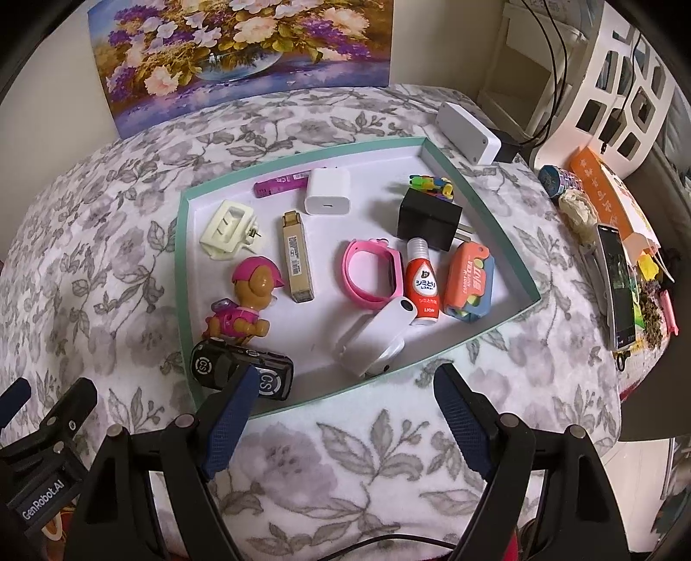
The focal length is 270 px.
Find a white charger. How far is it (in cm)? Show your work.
Position in the image: (327, 195)
Opposite edges: (306, 191), (349, 191)
Size in pixels = 349 − 306 = 43 px
Physical size ≈ 3.9 cm
Distance = focal length × physical size / size in pixels = 270 × 3.9 / 43 = 24.5 cm
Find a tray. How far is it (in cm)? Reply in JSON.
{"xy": [305, 332], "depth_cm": 20.3}
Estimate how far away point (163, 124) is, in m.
0.353
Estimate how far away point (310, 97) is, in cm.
36.1
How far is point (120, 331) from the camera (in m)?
0.198
